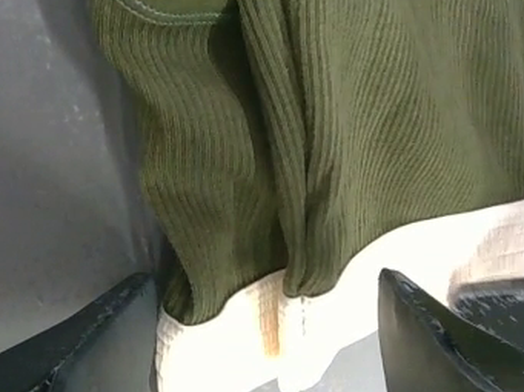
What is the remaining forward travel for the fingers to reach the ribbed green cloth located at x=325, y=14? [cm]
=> 2.5 centimeters
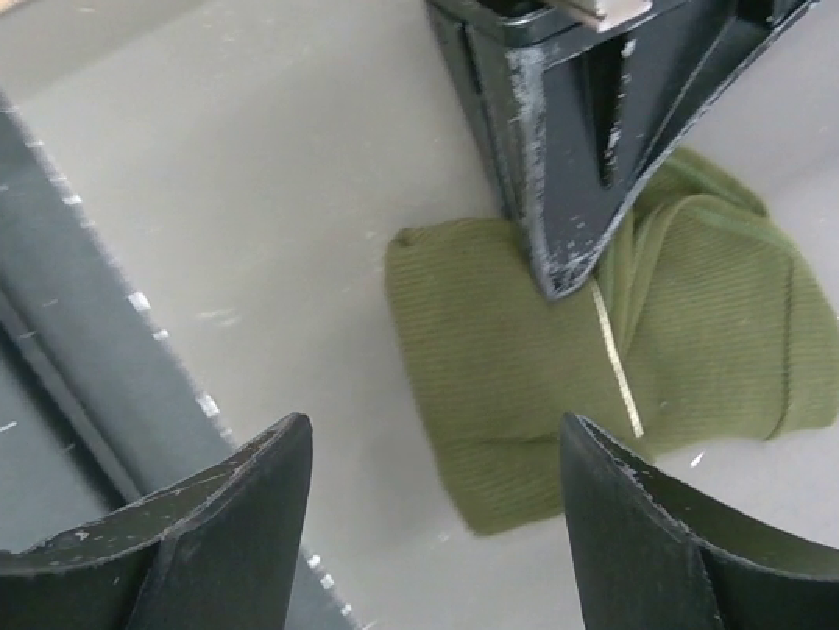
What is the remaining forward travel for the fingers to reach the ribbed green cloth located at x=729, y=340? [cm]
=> 4.2 centimeters
